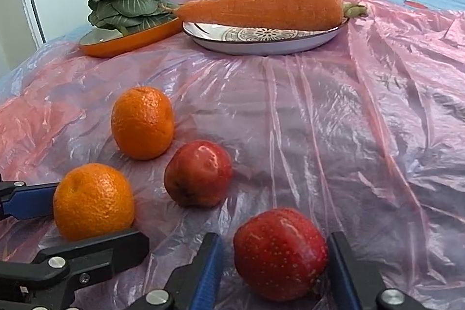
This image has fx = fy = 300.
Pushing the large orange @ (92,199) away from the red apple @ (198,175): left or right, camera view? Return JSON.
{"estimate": "left"}
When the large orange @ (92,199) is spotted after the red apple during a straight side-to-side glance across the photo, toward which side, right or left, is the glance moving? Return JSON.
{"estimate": "left"}
